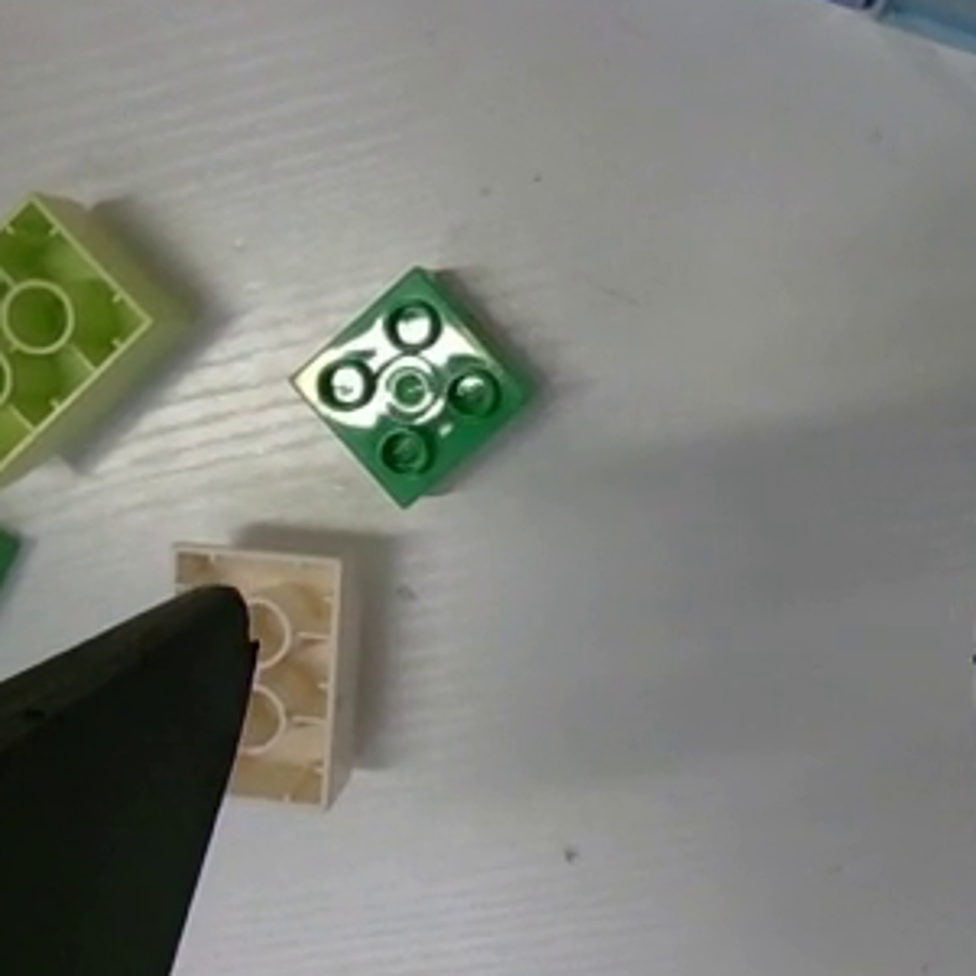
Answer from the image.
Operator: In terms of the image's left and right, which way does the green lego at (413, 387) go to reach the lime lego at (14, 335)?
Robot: Left.
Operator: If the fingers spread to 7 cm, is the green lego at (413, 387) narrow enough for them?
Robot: Yes.
